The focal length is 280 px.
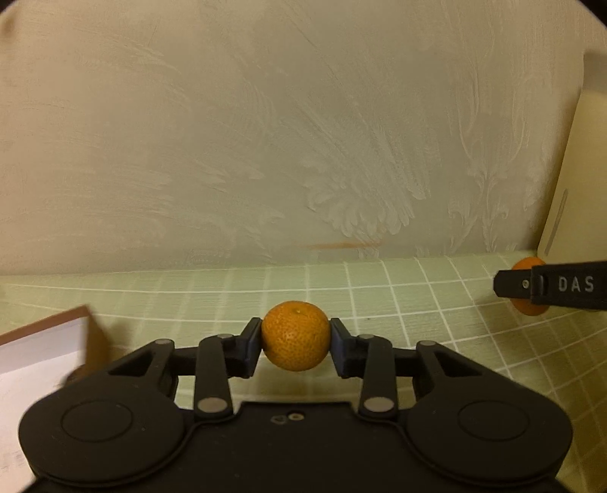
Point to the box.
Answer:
(42, 349)

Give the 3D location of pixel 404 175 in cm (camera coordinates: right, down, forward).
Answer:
(10.4, -7.9, 25.2)

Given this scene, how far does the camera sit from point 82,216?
10.72 inches

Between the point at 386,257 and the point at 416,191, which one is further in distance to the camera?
the point at 386,257

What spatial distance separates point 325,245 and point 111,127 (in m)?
0.262

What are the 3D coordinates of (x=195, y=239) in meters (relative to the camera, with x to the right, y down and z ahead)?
(-0.111, -0.019, 0.292)

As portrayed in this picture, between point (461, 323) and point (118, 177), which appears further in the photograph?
point (118, 177)

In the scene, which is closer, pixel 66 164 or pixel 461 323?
pixel 461 323

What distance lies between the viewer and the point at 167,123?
0.735 ft

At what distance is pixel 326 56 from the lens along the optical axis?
19.4 cm

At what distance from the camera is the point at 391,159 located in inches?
9.61

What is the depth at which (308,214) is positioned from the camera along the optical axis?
0.910 feet

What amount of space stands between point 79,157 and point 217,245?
19.8 centimetres

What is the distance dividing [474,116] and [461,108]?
0.056 ft

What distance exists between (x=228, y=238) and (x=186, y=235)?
4.8cm

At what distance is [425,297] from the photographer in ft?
0.755

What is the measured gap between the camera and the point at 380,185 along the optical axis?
259 mm

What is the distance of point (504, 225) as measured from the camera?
0.900ft
